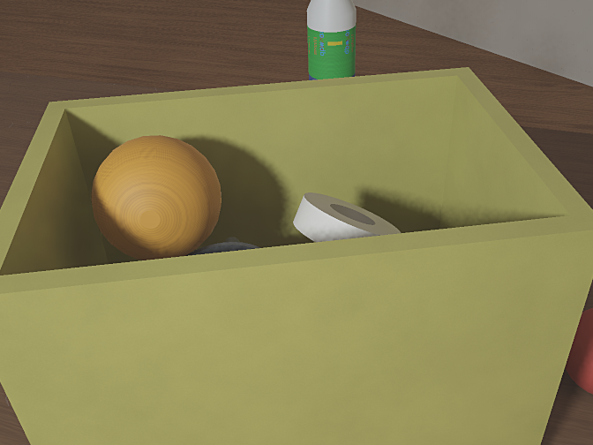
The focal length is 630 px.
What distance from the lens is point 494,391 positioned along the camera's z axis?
36.5cm

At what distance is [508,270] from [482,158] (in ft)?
0.42

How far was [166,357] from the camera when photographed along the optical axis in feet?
1.04

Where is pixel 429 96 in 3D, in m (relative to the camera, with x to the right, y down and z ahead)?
(0.097, -0.091, 0.458)

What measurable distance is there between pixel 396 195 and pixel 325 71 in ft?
0.86

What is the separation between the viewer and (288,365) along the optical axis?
1.084 feet

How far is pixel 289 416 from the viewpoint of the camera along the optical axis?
0.36 m

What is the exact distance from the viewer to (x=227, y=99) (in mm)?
440

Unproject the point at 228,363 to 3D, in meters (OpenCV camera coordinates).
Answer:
(-0.035, 0.072, 0.324)

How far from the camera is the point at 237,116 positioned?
44.9cm

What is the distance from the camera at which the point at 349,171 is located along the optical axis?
0.49 metres

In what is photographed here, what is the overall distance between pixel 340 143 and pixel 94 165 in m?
0.18

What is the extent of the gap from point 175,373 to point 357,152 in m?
0.23

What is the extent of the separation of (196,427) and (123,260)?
19.9cm

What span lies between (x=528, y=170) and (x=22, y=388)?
291 millimetres

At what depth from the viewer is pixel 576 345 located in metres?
0.47

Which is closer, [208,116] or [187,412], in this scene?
[187,412]

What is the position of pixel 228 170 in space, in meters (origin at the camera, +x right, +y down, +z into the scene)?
(-0.051, -0.039, 0.474)

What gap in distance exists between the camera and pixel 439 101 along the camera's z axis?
0.46m
